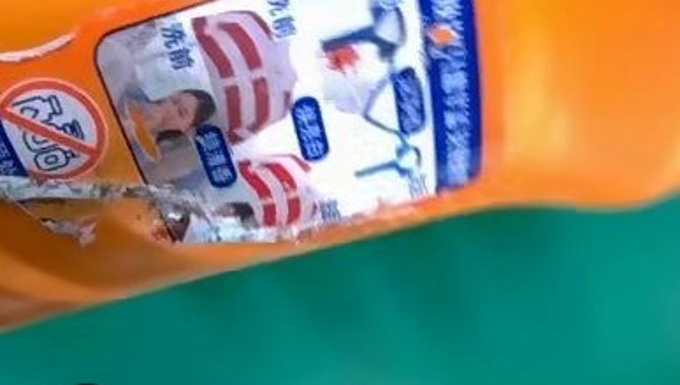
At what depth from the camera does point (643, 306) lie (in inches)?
7.57

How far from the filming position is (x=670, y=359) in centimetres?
20.0

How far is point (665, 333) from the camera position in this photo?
7.72 inches

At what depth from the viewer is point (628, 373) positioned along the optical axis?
0.664 ft
